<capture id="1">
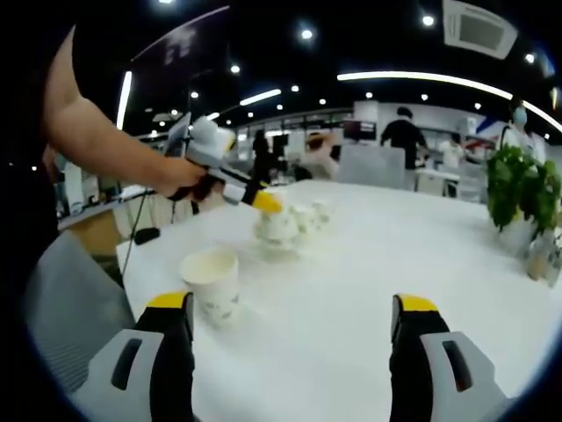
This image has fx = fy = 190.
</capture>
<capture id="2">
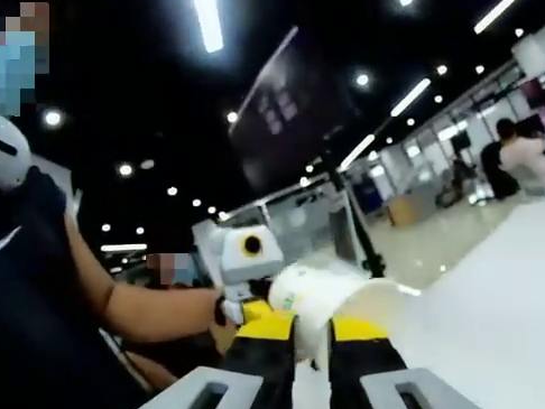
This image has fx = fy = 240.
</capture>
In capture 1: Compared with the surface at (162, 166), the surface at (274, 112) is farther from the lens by 4.93 metres.
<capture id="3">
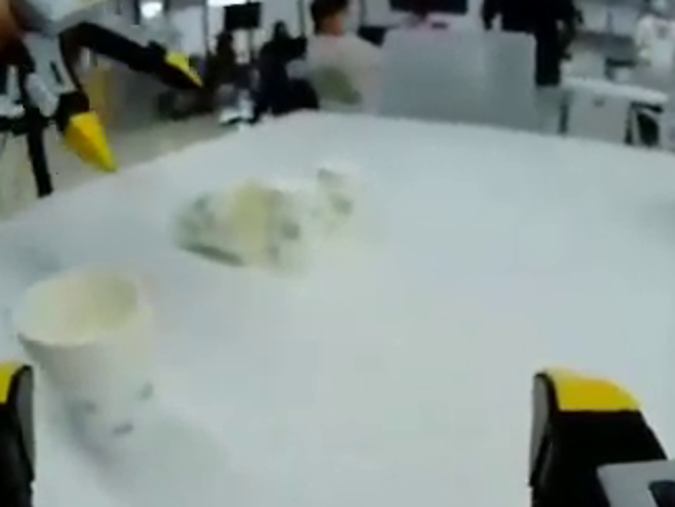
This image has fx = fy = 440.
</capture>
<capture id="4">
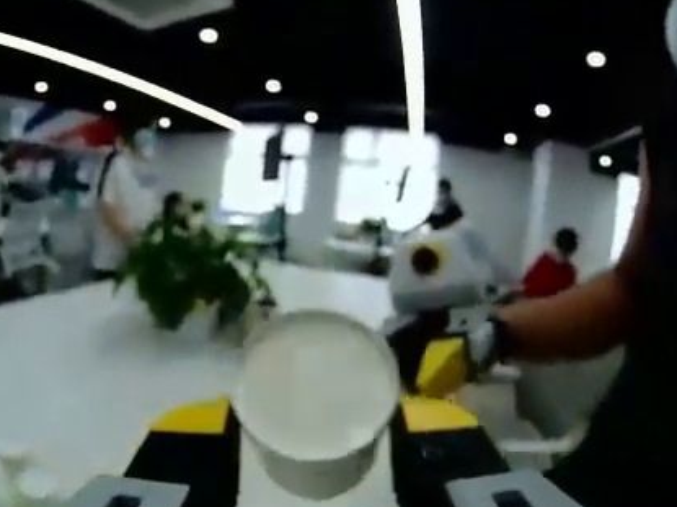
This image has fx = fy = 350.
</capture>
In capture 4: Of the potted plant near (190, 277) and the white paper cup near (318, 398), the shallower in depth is the white paper cup.
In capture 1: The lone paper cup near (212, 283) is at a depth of 0.17 metres.
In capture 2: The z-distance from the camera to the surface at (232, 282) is 0.26 metres.
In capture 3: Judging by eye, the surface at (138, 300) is 0.20 metres from the camera.
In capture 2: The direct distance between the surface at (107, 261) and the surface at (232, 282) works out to 6.63 metres.
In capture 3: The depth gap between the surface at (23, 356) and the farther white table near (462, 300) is 0.10 metres.
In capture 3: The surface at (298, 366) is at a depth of 0.30 metres.
